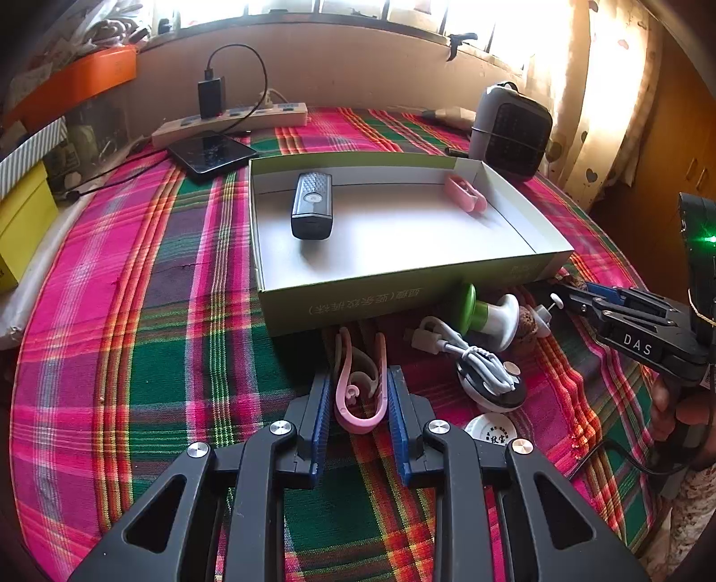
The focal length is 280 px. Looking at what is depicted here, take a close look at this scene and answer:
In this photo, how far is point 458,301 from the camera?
141mm

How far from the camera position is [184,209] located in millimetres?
198

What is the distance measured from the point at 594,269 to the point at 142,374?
424mm

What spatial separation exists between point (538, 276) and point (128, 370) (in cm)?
29.3

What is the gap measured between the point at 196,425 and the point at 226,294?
0.078 metres

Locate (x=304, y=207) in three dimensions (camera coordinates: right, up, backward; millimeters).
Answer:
(-35, 64, -171)

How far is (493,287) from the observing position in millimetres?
175

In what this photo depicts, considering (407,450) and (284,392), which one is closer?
(407,450)

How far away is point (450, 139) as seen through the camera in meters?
0.418

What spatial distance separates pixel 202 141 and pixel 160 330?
0.287 metres

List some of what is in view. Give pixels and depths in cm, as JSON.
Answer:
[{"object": "pink clip", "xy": [464, 191], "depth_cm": 23.3}, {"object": "black disc", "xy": [470, 375], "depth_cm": 11.3}, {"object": "green-and-white open box", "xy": [403, 296], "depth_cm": 14.3}, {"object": "white round cap", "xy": [490, 430], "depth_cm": 11.3}, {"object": "power strip", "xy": [258, 118], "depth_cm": 32.4}, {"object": "green-and-white knob", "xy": [488, 314], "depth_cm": 13.7}]

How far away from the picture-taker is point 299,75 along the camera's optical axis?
402 mm

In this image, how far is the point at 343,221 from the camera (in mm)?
203

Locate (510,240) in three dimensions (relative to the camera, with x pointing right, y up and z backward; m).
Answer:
(0.144, 0.060, -0.227)

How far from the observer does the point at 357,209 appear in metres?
0.215

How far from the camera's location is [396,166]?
0.237 m

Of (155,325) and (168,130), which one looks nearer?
(155,325)

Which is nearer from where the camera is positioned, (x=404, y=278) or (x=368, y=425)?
(x=368, y=425)
